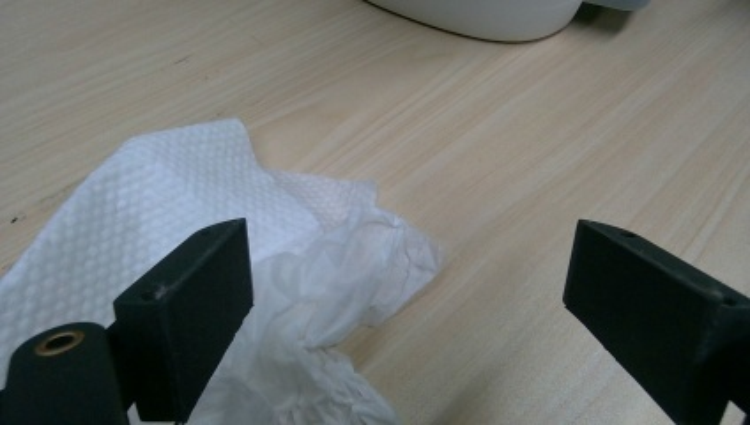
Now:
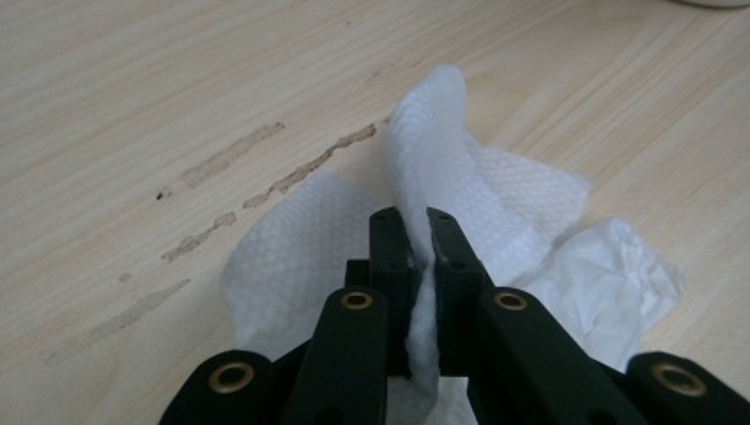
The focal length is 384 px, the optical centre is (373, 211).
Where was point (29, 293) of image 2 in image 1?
out of view
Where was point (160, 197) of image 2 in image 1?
[14, 220]
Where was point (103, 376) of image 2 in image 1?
out of view
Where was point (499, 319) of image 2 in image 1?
on the gripper
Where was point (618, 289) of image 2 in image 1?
[388, 264]
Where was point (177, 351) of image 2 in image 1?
out of view
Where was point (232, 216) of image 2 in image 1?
hidden
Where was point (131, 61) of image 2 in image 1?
[18, 119]
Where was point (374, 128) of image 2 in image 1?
hidden
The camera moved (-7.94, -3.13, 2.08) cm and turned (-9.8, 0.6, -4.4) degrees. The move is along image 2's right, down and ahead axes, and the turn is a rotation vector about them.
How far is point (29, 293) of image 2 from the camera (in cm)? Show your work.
In image 1: out of view, so can't triangulate
Estimated depth ≈ 12.9 cm
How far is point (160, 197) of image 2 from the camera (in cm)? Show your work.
In image 1: (14, 220)
Lens distortion: small
Corrected for the turn = (14, 220) rotated by (9.8, -0.6, 4.4) degrees = (3, 125)
Parallax in x = 3 − 160 = -157 px
Pixels from centre = 3 − 373 = -370 px
Depth = (focal length × move right − pixels from centre × move ahead) / parallax = (384 × (-7.94) − (-370) × 2.08) / (-157) = (-3048.96 − (-769.6)) / (-157) = -2279.36 / (-157) = 14.5 cm
